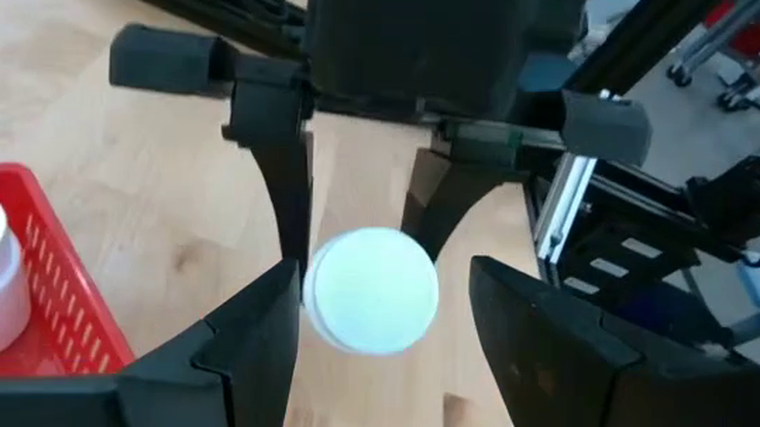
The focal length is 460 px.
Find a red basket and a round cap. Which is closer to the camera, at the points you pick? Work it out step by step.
Red basket: at (71, 343), depth ≈ 19.1 cm
Round cap: at (371, 283), depth ≈ 12.9 cm
Comparison: 12.9 < 19.1
Answer: round cap
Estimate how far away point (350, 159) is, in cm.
36.4
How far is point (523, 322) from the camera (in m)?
0.080
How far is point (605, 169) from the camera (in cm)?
48.7
